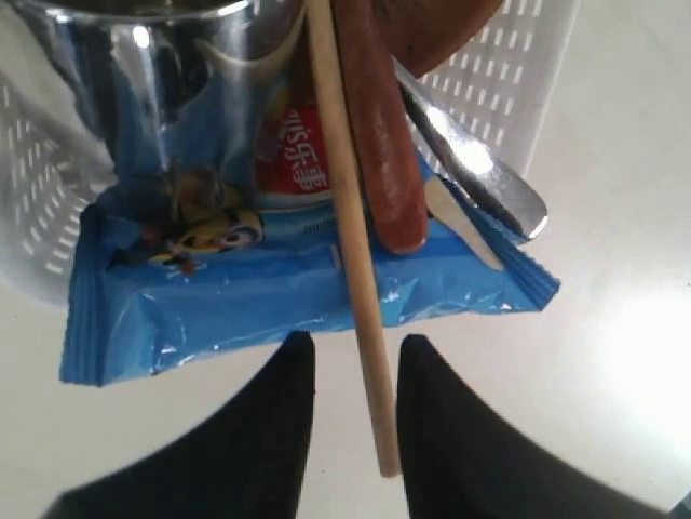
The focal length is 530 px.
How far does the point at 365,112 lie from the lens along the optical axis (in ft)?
0.42

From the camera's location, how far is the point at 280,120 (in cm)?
15.4

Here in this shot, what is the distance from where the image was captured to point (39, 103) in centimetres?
11.0

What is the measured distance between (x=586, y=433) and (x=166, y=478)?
1.315ft

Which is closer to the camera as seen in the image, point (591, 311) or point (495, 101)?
point (495, 101)

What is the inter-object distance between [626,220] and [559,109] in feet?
0.30

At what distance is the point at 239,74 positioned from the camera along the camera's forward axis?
0.11m

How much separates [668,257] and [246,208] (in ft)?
0.99

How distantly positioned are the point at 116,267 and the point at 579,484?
0.11 m

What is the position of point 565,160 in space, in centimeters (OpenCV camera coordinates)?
(11.7, -4.2, 28.5)

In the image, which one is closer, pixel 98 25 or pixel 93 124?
pixel 98 25

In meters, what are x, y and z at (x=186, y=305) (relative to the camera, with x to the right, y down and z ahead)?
(-0.038, 0.016, 0.128)

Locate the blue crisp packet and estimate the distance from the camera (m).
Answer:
[216,293], 0.129 m

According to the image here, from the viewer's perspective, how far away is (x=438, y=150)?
0.547 feet

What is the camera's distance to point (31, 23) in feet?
0.29

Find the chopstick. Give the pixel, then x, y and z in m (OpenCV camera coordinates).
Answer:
(348, 250), at (0.001, 0.003, 0.132)

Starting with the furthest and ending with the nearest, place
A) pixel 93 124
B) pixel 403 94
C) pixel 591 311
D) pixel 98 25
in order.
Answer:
pixel 591 311 > pixel 403 94 > pixel 93 124 > pixel 98 25

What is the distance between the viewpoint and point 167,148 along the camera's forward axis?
120 mm

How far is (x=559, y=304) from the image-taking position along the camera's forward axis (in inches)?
12.96
